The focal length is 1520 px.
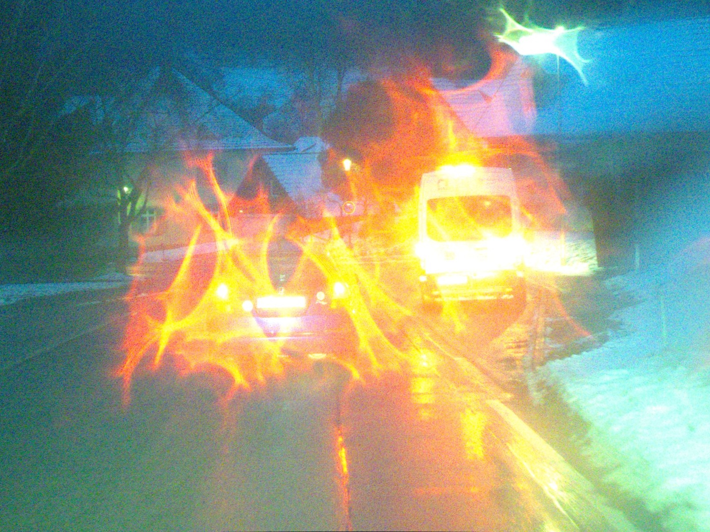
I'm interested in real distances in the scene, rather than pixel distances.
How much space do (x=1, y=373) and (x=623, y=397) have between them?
1013 cm

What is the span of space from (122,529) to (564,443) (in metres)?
4.03

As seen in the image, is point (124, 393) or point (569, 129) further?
point (569, 129)

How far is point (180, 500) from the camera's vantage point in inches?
355

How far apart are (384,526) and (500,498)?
1.04m

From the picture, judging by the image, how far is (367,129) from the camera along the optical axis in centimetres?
7095

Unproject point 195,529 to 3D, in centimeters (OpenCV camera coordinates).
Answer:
(-85, 139, 807)

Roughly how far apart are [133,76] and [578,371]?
27.3m

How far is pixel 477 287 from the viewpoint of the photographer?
2814cm

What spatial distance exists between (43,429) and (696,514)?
23.1 feet

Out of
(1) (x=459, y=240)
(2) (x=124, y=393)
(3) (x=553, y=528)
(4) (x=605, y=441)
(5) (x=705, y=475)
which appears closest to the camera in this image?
(3) (x=553, y=528)

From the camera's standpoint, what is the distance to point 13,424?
44.7 ft

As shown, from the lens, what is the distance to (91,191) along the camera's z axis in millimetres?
52712

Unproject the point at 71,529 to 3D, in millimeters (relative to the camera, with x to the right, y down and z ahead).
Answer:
(-1579, 1456, 8454)

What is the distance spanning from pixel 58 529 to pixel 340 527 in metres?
1.57

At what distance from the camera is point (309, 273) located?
1639 centimetres

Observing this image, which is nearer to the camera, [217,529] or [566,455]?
[217,529]

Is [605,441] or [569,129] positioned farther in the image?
[569,129]

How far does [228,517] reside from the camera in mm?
8453

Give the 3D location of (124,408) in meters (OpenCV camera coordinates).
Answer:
(-2.17, 1.33, 14.24)

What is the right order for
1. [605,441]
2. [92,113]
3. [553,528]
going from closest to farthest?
1. [553,528]
2. [605,441]
3. [92,113]

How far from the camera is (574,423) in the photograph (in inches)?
464

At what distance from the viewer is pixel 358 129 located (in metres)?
71.1
